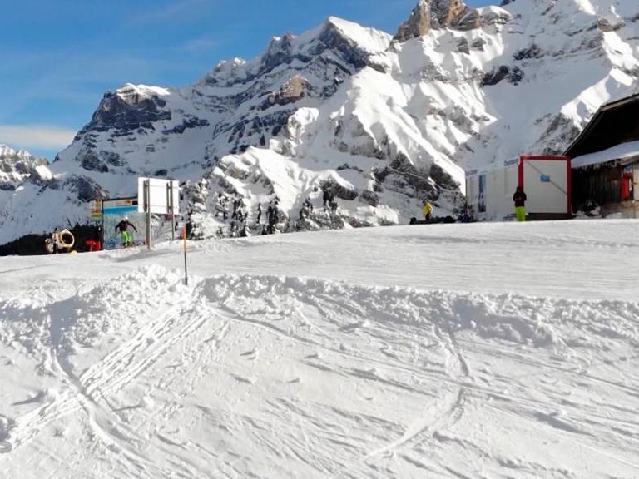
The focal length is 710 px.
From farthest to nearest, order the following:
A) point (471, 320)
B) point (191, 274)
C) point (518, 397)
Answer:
point (191, 274)
point (471, 320)
point (518, 397)

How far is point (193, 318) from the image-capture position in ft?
41.7

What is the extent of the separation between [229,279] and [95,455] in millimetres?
6764

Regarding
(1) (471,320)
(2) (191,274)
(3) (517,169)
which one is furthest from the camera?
(3) (517,169)

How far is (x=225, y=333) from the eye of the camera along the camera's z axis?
38.9ft

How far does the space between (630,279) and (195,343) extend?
8087 millimetres

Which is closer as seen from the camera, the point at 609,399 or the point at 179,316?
the point at 609,399

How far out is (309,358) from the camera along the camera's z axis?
10454 millimetres

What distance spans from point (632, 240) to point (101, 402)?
13612mm

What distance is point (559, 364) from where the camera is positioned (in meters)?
9.50

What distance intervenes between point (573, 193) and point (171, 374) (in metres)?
24.9

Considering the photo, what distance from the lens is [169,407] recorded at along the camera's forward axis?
9.34m

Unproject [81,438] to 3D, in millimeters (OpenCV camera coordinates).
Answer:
(-2959, 2482, 8733)

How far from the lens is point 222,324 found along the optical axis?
1228 centimetres

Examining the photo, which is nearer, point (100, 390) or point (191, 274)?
point (100, 390)

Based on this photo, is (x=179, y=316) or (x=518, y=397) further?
(x=179, y=316)

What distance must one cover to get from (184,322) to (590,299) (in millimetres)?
6846

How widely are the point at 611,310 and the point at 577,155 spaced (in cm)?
2712

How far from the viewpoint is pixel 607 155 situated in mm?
29978

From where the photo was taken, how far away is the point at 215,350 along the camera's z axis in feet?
36.6

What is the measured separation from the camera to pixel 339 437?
27.1 feet

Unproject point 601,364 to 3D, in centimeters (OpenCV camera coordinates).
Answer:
(370, 164, 940)

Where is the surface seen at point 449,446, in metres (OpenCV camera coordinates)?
(1.44, 2.30, 7.91)
